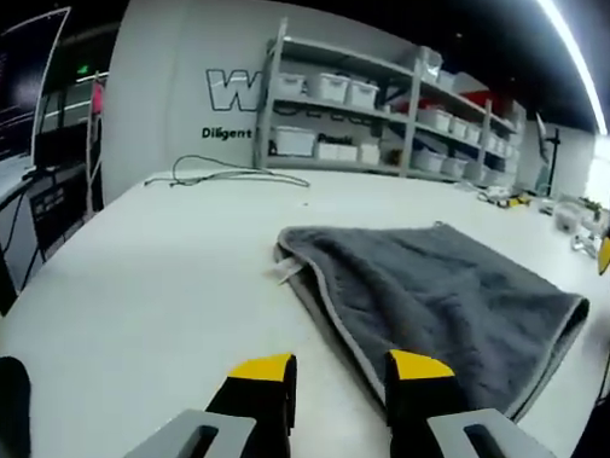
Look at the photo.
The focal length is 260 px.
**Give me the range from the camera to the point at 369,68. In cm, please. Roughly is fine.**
It's roughly 236 cm from the lens.

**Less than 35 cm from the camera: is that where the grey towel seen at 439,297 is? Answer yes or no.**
yes

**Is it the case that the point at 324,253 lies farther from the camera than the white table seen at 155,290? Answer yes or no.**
yes

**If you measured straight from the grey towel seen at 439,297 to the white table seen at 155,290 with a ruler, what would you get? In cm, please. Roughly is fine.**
I get 28 cm.

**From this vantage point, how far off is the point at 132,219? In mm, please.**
I'd say 411 mm.

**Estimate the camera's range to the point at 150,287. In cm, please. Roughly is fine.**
23 cm, roughly.

